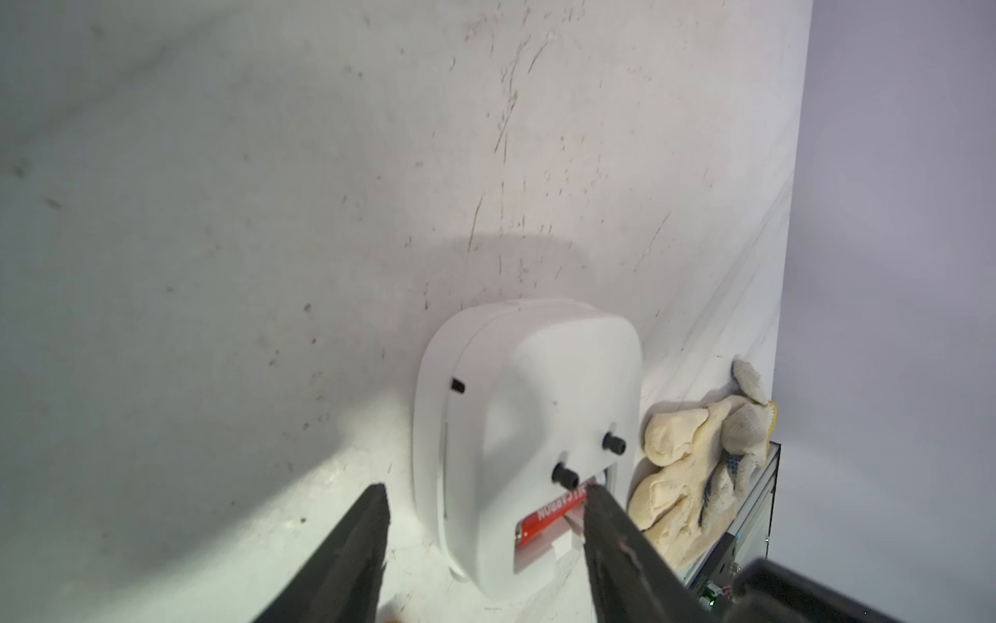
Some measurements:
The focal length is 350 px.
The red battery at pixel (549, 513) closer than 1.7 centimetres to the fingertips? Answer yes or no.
No

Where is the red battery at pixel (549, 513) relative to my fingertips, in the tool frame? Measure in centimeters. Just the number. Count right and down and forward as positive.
[2.0, 2.7, 1.6]

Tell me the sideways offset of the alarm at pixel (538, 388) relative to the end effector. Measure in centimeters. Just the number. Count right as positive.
1.4

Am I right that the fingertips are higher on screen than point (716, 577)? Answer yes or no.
Yes

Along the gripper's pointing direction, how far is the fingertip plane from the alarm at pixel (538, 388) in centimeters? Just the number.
2.2

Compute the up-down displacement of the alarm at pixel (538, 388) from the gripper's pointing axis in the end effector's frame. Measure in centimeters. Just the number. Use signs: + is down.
-1.9

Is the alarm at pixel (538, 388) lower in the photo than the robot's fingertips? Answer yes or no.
No

